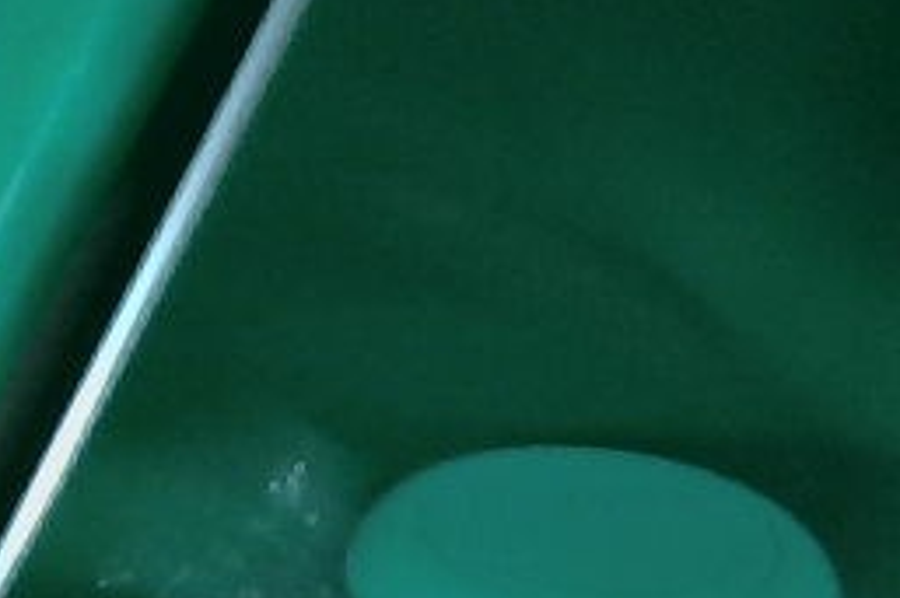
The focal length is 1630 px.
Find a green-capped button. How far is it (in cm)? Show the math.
Location: (614, 585)
Edges: (351, 584), (835, 584)
Apparent span = 835 - 351 = 484 px
Real span ≈ 4.0 cm
Depth = focal length * real span / apparent span = 1630 * 4.0 / 484 = 13.5 cm
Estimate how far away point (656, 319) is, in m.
0.141
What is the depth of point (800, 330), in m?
0.142
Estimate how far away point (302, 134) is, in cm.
13.4
